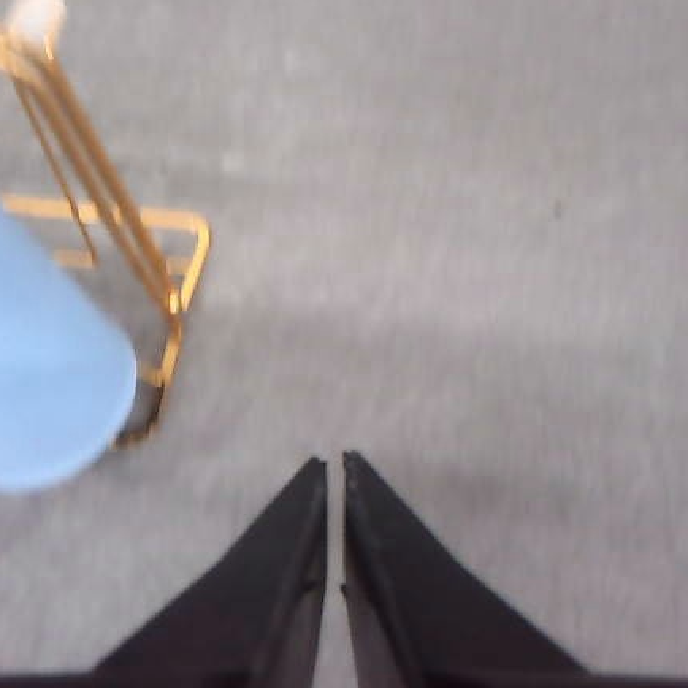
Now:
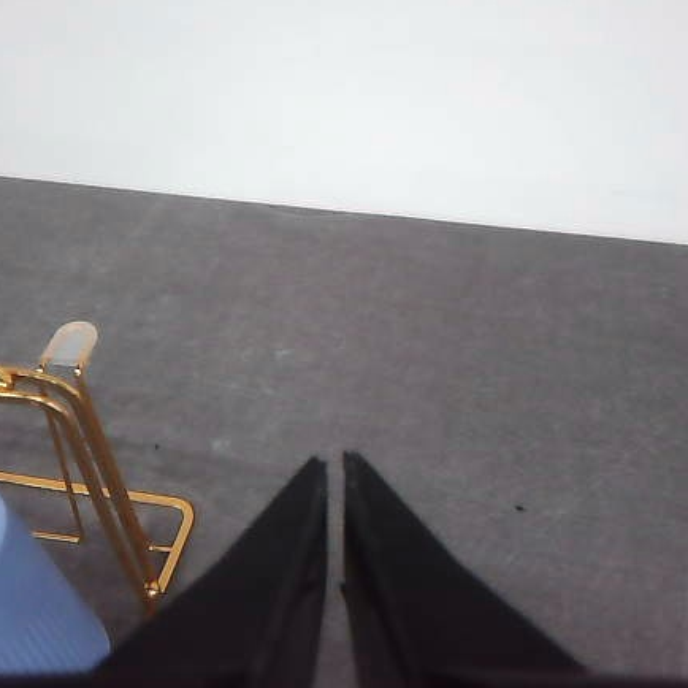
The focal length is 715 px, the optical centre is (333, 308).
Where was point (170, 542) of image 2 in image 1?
[188, 264]
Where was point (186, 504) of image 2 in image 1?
[201, 227]
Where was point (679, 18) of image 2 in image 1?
out of view
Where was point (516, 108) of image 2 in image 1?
out of view
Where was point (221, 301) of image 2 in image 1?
[219, 7]
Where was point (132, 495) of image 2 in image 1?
[142, 215]
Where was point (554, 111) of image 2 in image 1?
out of view
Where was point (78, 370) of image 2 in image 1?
[46, 46]
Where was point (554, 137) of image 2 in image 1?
out of view
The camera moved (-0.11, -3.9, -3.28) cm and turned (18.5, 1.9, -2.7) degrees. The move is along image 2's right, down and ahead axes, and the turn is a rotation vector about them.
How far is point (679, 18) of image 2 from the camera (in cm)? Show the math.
Match in image 1: out of view, so can't triangulate
Depth ≈ 52.1 cm
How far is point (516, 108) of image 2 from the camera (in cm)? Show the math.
Match in image 1: out of view, so can't triangulate
Depth ≈ 58.2 cm
